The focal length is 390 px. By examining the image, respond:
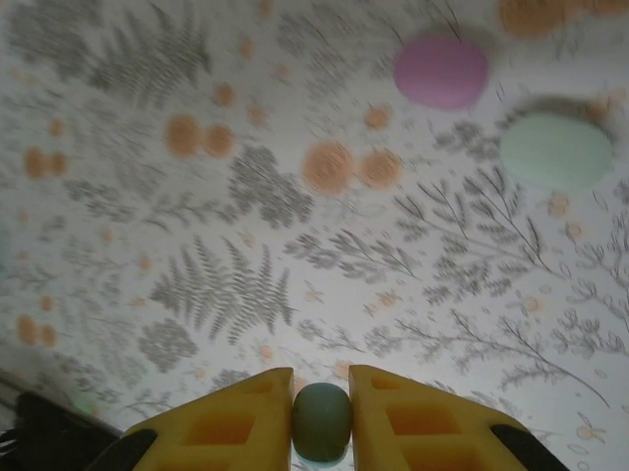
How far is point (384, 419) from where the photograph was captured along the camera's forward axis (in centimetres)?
6.6

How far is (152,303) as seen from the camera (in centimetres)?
38.8

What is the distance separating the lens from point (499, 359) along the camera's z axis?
10.51 inches

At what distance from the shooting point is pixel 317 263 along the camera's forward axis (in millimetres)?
315

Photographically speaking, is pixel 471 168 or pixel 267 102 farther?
pixel 267 102

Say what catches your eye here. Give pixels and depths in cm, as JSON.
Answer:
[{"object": "tiny teal earbud", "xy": [322, 426], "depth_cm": 7.8}]

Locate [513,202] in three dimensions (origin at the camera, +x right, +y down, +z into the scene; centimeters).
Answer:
(13.2, -2.2, 25.6)

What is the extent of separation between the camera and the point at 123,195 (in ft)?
1.29

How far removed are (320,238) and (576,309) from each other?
0.18 m

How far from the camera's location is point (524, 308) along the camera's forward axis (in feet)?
0.85

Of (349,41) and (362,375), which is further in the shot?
(349,41)

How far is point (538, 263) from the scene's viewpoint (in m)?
0.25

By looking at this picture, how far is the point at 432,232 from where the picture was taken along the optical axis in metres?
0.28

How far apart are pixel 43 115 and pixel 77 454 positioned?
37.6 cm

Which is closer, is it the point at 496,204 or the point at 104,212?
the point at 496,204

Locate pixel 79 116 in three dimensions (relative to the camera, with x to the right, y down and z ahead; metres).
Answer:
(-0.250, -0.126, 0.409)

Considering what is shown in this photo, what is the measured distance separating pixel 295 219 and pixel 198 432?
10.08 inches

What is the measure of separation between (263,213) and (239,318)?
0.10 m
